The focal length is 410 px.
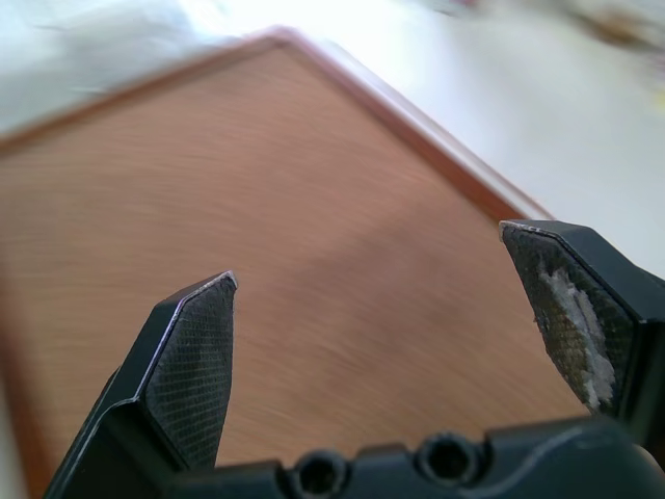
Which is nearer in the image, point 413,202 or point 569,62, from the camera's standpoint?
point 413,202

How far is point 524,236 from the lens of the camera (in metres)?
0.090

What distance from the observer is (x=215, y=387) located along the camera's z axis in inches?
3.31

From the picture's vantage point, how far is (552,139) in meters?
0.322

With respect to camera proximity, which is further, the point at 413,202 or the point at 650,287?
the point at 413,202

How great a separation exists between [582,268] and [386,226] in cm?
18.7

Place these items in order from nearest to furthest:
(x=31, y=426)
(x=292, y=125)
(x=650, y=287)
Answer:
(x=650, y=287), (x=31, y=426), (x=292, y=125)

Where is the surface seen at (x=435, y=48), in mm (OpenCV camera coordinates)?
(101, -189, 380)

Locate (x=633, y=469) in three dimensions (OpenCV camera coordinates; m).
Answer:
(0.032, 0.023, 0.042)

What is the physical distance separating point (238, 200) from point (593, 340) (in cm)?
22.3

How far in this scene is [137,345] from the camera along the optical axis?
69 millimetres

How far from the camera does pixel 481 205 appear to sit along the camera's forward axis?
0.874 ft

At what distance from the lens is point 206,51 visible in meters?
0.350

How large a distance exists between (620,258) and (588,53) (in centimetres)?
38.8

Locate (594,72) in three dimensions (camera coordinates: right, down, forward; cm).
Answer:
(23.7, -15.8, 35.9)

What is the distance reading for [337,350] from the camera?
8.26 inches

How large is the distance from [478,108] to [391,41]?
114mm

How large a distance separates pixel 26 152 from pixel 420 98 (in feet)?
0.974

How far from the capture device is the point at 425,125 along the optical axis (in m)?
0.315

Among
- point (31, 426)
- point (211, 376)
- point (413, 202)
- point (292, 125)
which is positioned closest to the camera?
point (211, 376)

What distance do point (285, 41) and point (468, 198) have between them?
0.722 feet

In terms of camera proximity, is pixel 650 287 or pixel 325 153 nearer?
pixel 650 287

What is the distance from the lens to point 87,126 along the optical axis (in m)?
0.294
